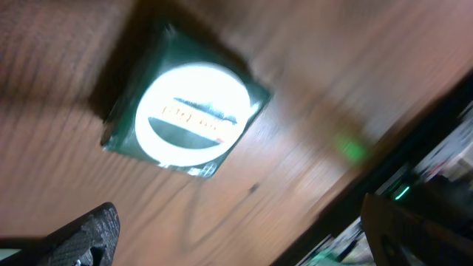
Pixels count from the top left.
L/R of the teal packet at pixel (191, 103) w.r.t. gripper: left
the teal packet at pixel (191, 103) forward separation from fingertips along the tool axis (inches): 1.3
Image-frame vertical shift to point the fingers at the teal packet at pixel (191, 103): up
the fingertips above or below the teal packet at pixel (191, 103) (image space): below
